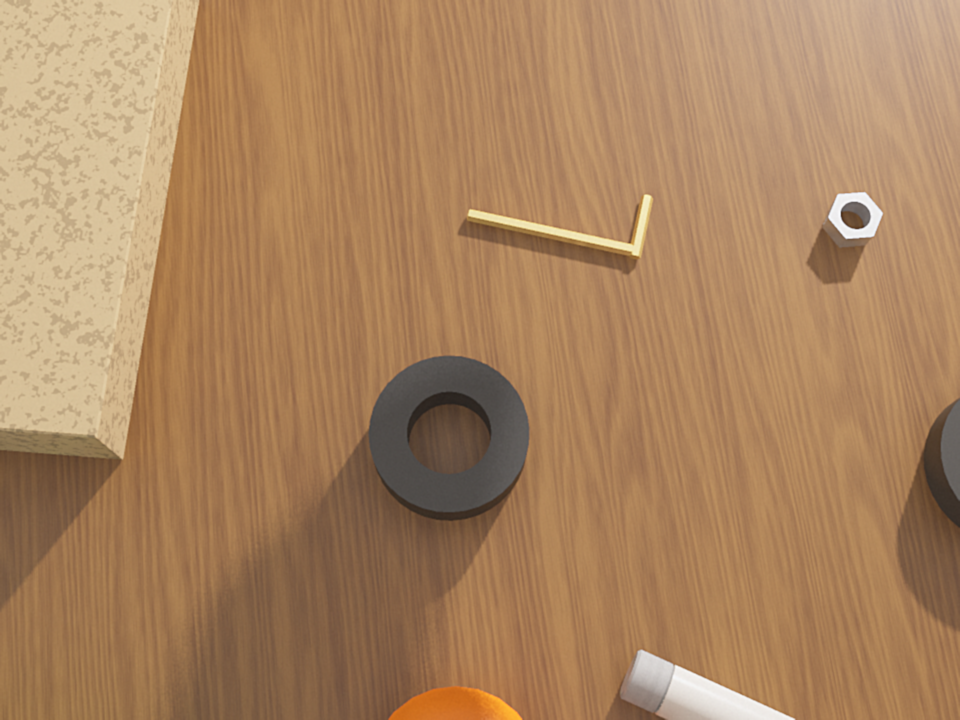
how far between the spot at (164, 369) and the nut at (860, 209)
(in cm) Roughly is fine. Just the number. 29
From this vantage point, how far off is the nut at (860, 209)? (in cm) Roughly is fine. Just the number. 52
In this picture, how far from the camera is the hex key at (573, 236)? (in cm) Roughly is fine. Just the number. 52
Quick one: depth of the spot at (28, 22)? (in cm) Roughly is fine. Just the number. 50
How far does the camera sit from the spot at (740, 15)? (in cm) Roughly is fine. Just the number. 55
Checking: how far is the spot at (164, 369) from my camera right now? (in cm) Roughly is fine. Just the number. 50
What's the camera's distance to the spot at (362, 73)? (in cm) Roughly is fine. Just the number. 54
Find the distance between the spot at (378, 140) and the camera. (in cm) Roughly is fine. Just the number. 53
